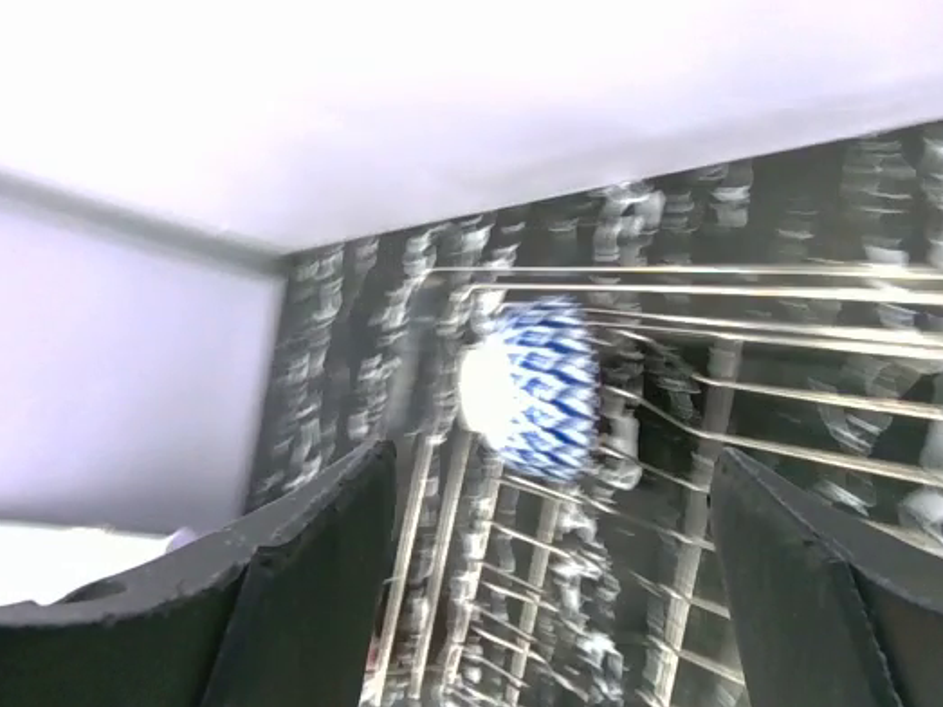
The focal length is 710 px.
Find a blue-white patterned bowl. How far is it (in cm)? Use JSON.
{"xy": [531, 377], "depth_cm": 37.8}
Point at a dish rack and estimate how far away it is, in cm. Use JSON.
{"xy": [797, 307], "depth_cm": 40.0}
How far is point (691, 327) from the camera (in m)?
0.446
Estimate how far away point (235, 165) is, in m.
0.571
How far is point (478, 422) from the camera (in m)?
0.413
